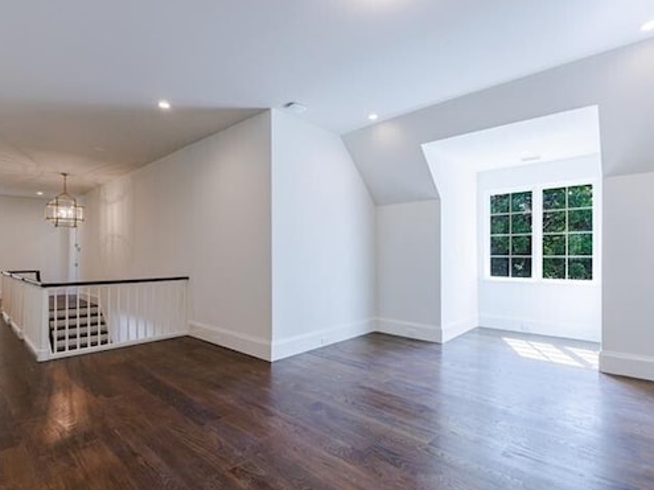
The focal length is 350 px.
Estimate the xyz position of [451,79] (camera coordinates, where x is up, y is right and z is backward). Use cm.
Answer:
(159, 120, -334)

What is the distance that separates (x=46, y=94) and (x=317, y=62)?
9.43 feet

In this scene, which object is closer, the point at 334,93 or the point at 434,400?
the point at 434,400

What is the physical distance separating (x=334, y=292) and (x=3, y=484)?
11.7 ft

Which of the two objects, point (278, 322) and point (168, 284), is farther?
point (168, 284)

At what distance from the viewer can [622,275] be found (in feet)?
11.3

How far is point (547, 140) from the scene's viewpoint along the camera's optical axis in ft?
13.6

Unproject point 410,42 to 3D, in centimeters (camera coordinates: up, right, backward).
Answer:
(159, 66, -275)

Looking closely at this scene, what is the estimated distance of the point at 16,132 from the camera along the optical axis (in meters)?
4.92

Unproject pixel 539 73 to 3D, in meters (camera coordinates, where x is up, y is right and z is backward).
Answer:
(1.57, 1.96, -3.15)

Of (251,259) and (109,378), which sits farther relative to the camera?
(251,259)

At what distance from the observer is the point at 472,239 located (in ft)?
18.7

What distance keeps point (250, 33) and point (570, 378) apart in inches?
167

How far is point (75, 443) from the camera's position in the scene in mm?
2358

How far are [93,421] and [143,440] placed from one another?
0.57 m

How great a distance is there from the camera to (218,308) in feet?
15.9

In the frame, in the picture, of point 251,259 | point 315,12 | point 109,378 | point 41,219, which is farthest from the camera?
point 41,219

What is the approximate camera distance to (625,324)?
3.42m

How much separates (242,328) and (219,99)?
2702mm

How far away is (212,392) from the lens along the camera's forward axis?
320cm

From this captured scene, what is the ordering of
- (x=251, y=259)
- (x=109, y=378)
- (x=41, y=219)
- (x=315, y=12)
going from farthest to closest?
(x=41, y=219) > (x=251, y=259) > (x=109, y=378) > (x=315, y=12)

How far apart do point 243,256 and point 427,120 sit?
9.19 ft

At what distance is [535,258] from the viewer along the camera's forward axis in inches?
209
